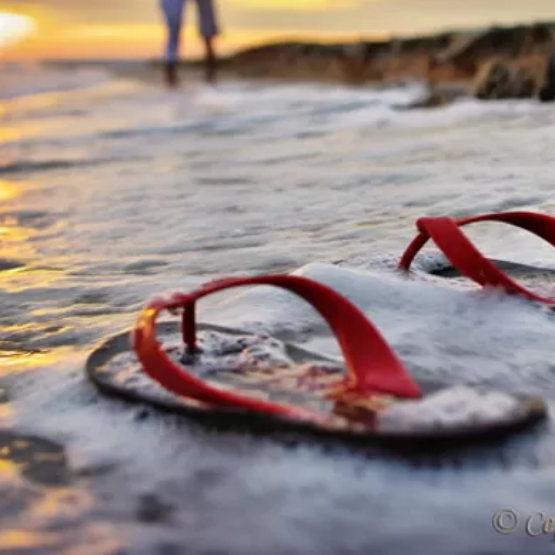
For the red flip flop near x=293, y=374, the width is 8.9cm.
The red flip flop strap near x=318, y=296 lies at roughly 66.4cm from the camera.
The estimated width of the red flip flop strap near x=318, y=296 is 8.3cm.
